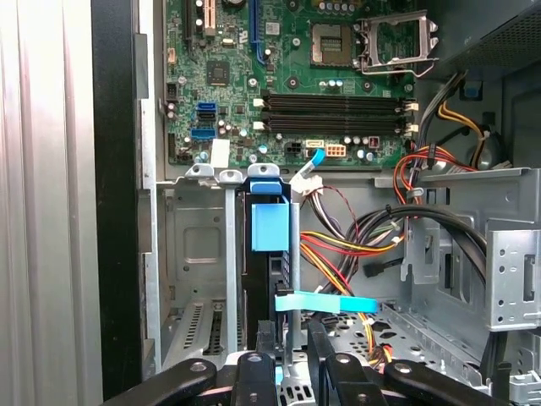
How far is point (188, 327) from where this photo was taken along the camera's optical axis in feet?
0.864

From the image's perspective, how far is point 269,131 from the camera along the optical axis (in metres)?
0.318

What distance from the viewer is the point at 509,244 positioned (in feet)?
0.642

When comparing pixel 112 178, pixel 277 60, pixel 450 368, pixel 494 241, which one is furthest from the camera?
pixel 277 60

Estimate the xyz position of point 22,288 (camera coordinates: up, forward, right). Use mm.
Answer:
(-79, 319, -240)

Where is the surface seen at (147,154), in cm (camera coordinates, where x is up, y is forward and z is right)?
(2.6, 16.6, -6.1)

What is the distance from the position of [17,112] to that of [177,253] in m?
0.201

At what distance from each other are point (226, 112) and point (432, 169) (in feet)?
0.672

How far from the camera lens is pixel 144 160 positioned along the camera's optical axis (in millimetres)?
166

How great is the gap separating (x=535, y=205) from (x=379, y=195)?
0.509 ft

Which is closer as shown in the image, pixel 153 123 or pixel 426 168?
pixel 153 123

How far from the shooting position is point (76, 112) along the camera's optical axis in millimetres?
319

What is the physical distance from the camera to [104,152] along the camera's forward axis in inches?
6.15

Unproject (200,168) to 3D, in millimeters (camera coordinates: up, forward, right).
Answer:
(21, 177, -37)

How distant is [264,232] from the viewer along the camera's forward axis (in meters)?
0.184

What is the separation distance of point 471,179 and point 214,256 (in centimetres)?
23.7

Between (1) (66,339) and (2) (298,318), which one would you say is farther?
(1) (66,339)

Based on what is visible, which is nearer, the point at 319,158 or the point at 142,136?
the point at 142,136

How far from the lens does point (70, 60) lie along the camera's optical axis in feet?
1.036

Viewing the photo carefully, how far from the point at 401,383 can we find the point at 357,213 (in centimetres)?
25.8

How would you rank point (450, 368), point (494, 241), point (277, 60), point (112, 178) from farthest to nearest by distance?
point (277, 60)
point (450, 368)
point (494, 241)
point (112, 178)

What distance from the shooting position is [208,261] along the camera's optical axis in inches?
13.14

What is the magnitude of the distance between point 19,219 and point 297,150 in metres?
0.274
